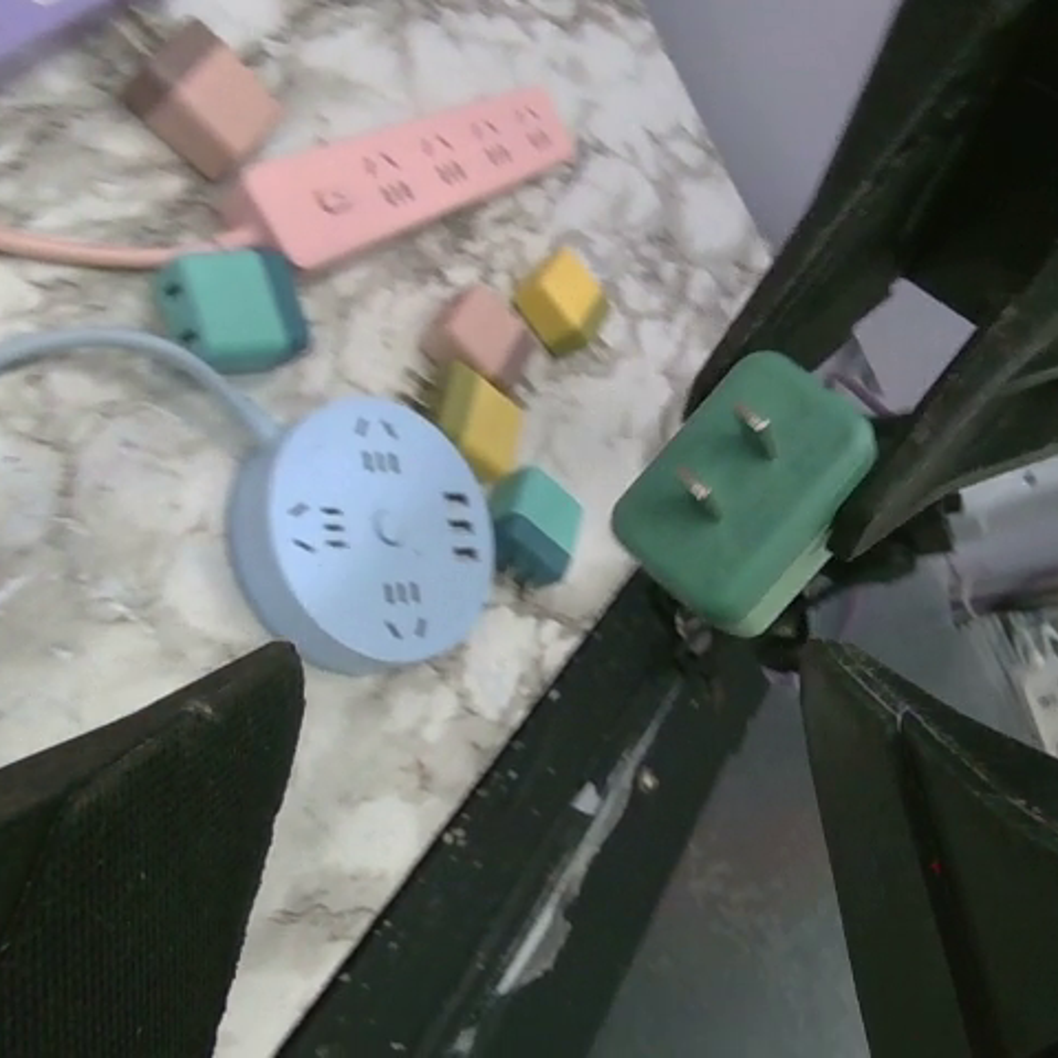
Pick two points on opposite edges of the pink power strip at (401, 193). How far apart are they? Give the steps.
Actual size ≈ 4.6 cm
Edges: (385, 132), (411, 227)
Size in pixels = √((411 − 385)² + (227 − 132)²) = 98 px
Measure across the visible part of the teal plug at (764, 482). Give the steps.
Actual size ≈ 4.1 cm
Edges: (668, 591), (841, 397)
Size in pixels = √((841 − 668)² + (591 − 397)²) = 260 px
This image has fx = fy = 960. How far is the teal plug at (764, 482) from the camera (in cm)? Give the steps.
Depth = focal length × actual size / size in pixels = 960 × 4.1 / 260 = 15.1 cm
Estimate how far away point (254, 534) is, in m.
0.343
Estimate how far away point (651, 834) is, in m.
0.492
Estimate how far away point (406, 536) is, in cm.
38.4
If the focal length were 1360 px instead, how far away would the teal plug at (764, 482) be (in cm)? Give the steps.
Depth = focal length × actual size / size in pixels = 1360 × 4.1 / 260 = 21.4 cm
